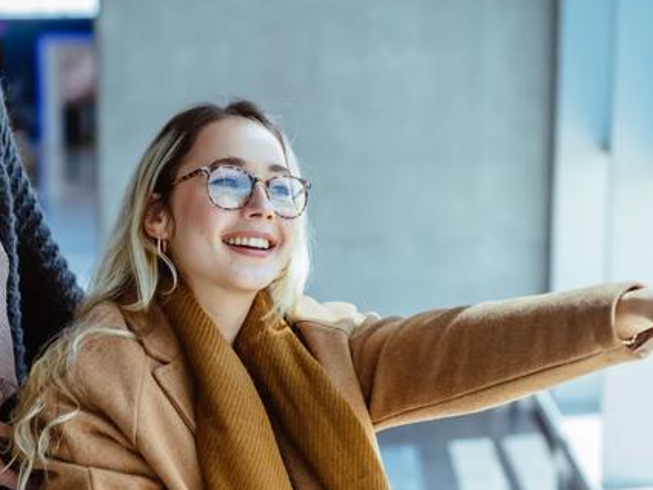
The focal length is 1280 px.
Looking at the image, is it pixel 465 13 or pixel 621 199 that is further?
pixel 465 13

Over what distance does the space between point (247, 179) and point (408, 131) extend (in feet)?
14.3

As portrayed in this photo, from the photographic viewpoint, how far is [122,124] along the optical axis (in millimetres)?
5819

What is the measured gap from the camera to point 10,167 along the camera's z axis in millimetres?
1942

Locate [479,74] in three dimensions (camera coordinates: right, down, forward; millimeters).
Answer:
(719, -800, 6029)

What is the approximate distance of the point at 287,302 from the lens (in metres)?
1.82

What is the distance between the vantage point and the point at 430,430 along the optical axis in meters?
5.67

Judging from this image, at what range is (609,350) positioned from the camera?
63.8 inches

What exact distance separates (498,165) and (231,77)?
1.34 meters

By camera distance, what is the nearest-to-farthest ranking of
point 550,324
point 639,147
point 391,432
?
point 550,324 → point 639,147 → point 391,432

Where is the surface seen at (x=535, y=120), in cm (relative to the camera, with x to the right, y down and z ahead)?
(99, -59, 608)

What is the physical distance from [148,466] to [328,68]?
14.6 ft

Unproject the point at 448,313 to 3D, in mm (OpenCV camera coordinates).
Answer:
(172, 97, 1799)

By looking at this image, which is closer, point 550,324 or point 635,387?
point 550,324

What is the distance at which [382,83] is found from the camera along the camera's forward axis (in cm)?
597

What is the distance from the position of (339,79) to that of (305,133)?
0.30 meters

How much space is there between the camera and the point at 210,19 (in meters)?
5.82

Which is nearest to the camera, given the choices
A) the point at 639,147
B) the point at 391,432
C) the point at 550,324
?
the point at 550,324

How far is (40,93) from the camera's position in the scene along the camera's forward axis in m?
21.9

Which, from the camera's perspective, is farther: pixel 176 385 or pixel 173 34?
pixel 173 34

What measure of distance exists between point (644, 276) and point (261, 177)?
310cm

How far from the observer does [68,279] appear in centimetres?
200

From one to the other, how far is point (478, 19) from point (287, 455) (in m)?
4.49
